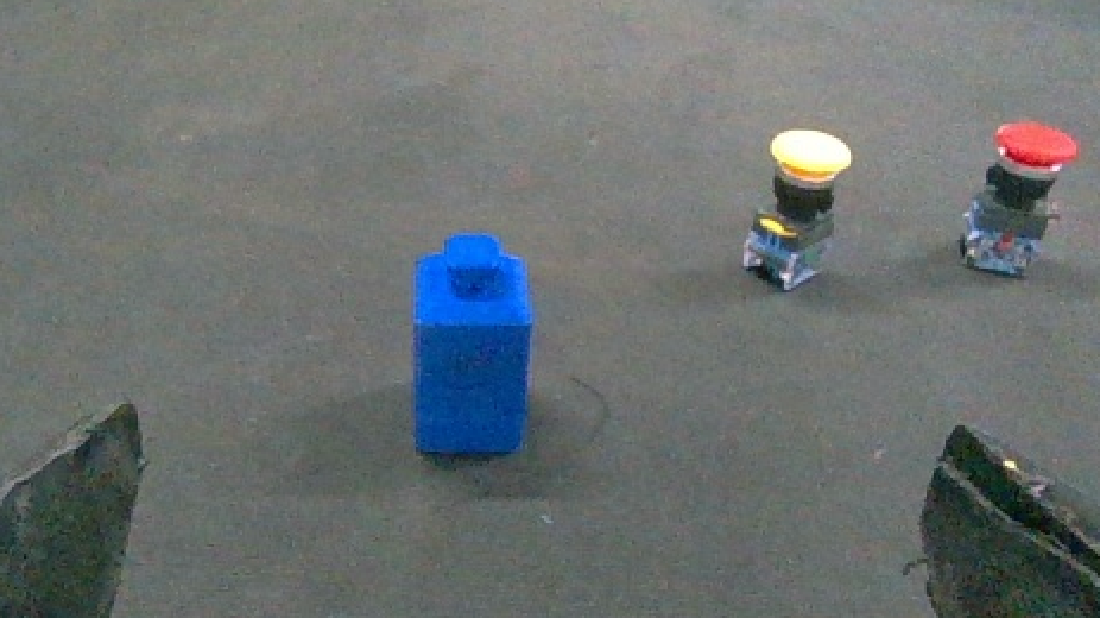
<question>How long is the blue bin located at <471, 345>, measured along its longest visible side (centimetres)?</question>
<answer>~9.3 centimetres</answer>
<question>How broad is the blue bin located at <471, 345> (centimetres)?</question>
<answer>~4.5 centimetres</answer>
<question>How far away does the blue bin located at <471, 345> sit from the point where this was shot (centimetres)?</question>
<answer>~37.8 centimetres</answer>
